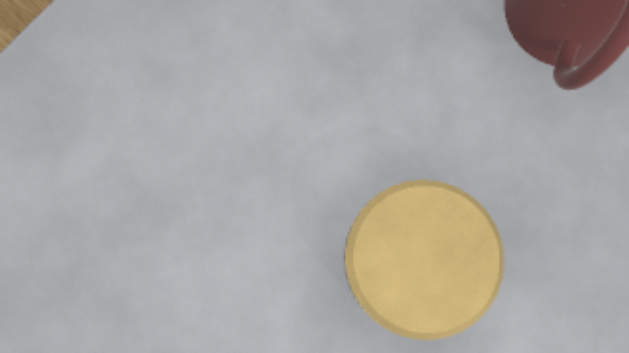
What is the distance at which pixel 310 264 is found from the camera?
293mm

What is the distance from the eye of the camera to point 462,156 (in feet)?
0.995

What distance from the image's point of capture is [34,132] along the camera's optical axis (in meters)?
0.310

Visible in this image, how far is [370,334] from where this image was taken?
0.937 ft

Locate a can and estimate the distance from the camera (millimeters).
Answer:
[424, 260], 258 millimeters

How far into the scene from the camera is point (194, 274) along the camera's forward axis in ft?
0.963

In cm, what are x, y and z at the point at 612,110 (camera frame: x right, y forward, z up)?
(18.4, 30.7, 4.0)

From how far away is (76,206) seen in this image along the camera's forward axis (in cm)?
30.2

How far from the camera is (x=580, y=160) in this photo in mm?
302

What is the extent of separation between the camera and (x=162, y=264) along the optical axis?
29.5cm
